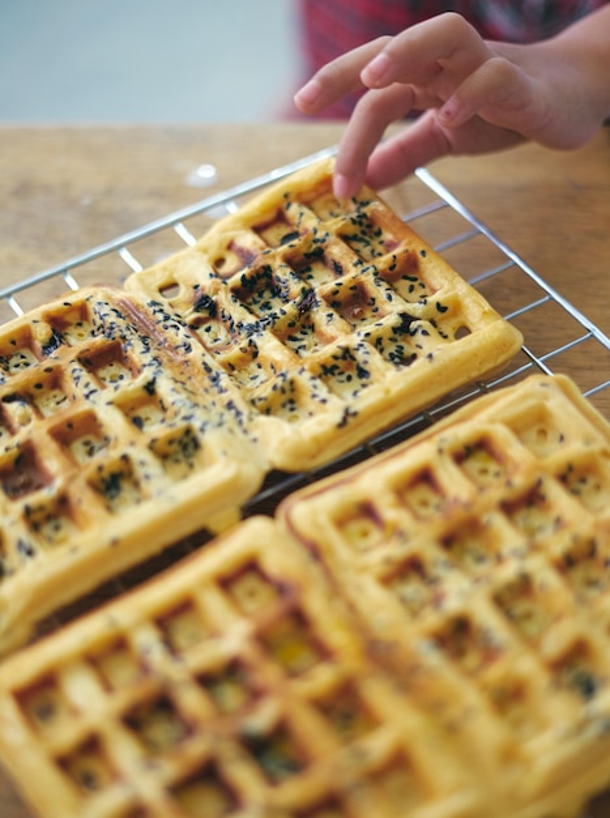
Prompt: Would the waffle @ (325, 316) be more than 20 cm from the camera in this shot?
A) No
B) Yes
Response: B)

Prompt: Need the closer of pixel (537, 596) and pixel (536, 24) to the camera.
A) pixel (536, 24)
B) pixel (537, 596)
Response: B)

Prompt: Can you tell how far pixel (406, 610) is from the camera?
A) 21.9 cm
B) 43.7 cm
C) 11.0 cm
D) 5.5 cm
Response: B)

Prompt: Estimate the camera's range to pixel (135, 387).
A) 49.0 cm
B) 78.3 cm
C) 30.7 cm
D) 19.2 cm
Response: A)

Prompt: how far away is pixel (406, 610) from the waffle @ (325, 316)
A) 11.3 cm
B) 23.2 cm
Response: A)

